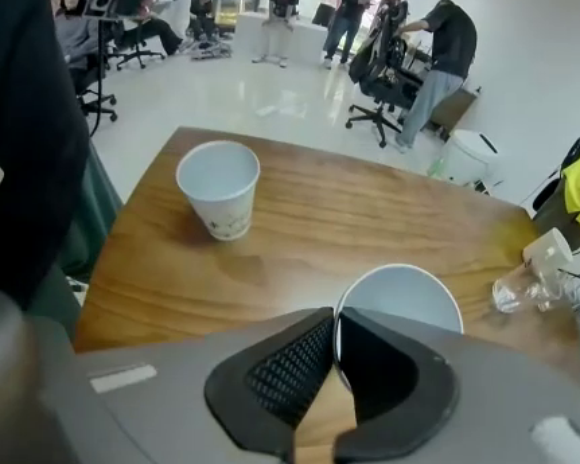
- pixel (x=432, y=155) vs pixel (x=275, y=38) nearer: Pixel (x=432, y=155).
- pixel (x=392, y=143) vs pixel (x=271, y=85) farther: Pixel (x=271, y=85).
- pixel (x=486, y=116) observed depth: 1.38 m.
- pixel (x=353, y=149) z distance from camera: 1.60 m.
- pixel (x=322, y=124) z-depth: 1.73 m.
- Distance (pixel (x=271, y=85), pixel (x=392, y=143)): 1.53 m.
